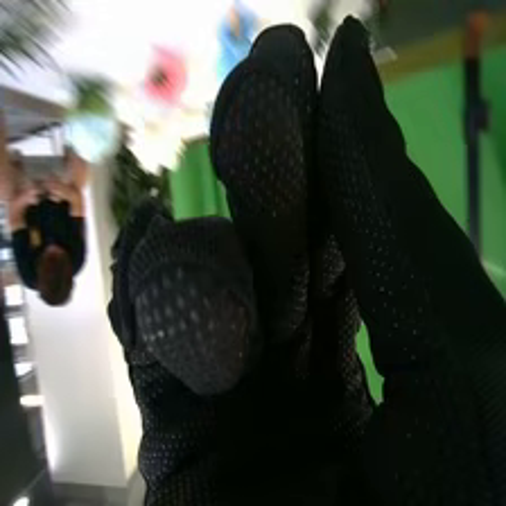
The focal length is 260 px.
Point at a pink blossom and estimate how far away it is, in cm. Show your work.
Pixel: (168, 73)
Endpoints: (150, 70), (184, 81)
Size in pixels = sqrt((184 - 150)^2 + (81 - 70)^2) = 36 px
Physical size ≈ 3.1 cm
Distance from the camera = focal length * physical size / size in pixels = 260 * 3.1 / 36 = 22.4 cm
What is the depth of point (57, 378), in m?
3.166
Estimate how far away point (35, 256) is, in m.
1.929
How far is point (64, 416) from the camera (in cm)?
318.4
